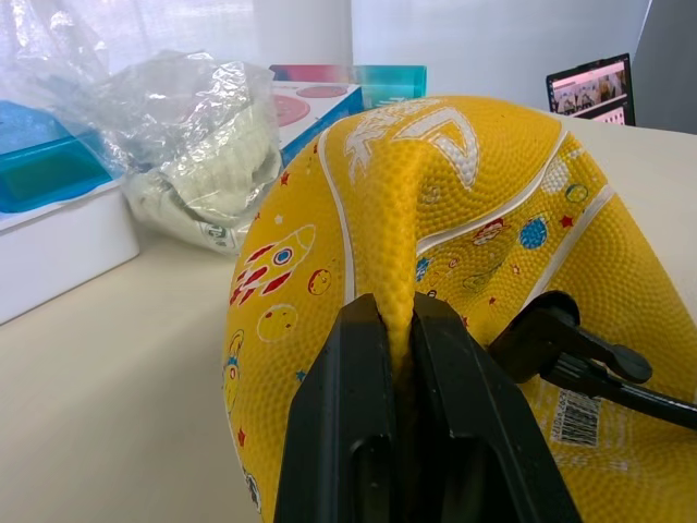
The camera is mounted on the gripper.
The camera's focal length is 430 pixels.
[request] Straight-line distance, the surface at (321,308) to the black fitting at (555,339)? Round it.
[reply] 8 cm
[request] Which object, the surface at (321,308) or the black fitting at (555,339), has more distance to the camera?
[reply] The black fitting at (555,339)
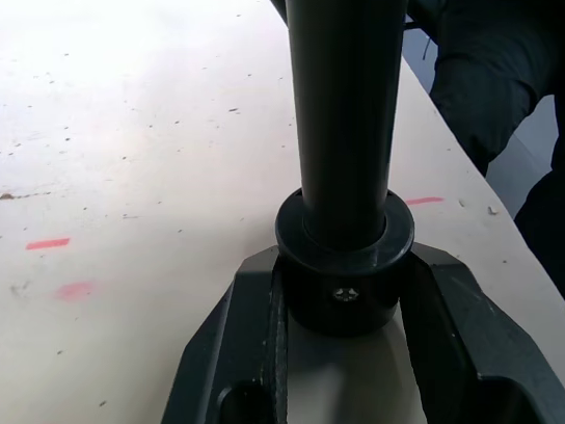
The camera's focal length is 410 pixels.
[request] Straight-line distance, the hand pump at (344,120) to the surface at (166,167)? Round it.
[reply] 9 cm
[request] Which object, the surface at (68,185) or the hand pump at (344,120), has more distance to the camera?
[reply] The surface at (68,185)
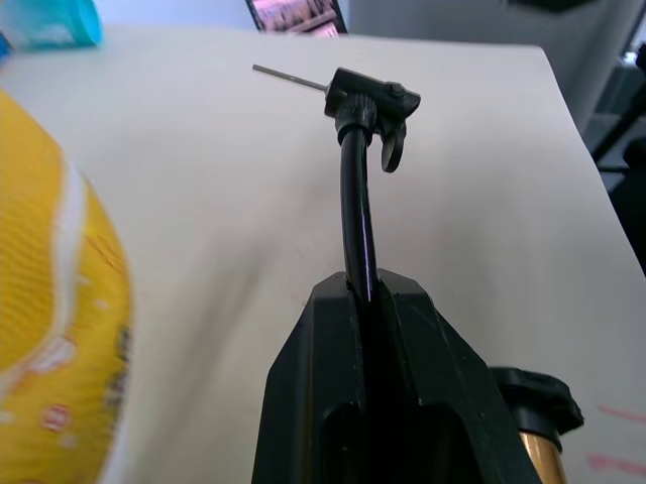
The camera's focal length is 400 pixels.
[request] Straight-line distance, the surface at (357,214) to the surface at (46,219)? Round it.
[reply] 8 cm
